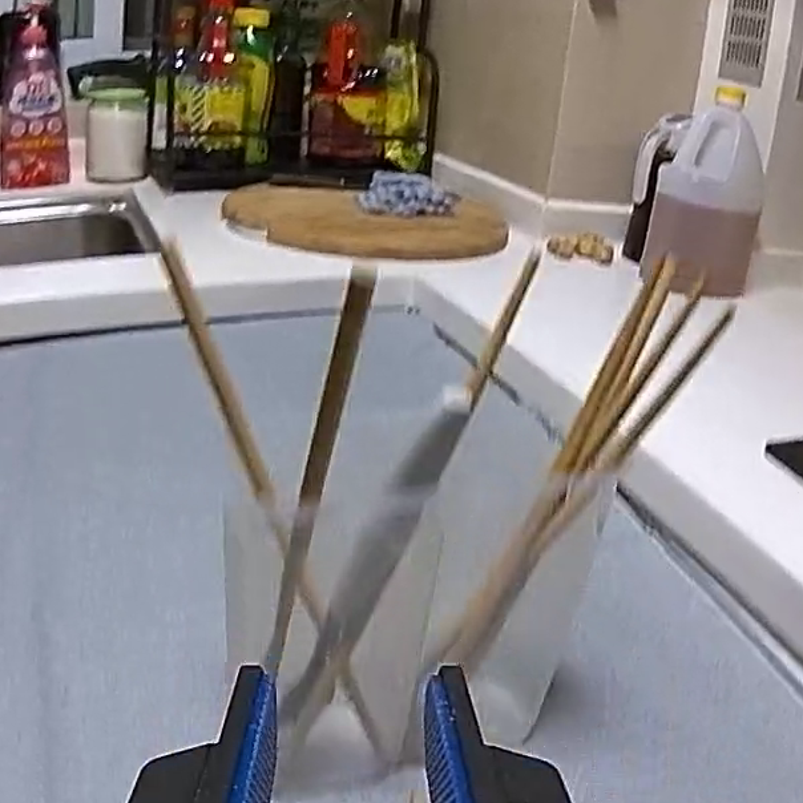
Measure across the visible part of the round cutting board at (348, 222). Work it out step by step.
True size ≈ 33.5 cm
Edge pixels: (224, 214), (508, 234)
Size in pixels = √((508 − 224)² + (234 − 214)²) = 285 px
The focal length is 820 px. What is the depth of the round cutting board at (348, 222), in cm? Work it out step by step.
Depth = focal length × true size ÷ size in pixels = 820 × 33.5 ÷ 285 = 96.4 cm
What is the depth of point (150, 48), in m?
1.149
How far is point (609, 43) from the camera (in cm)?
84.8
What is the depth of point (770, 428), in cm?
57.1
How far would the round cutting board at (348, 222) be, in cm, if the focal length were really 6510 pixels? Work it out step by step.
Depth = focal length × true size ÷ size in pixels = 6510 × 33.5 ÷ 285 = 765.2 cm
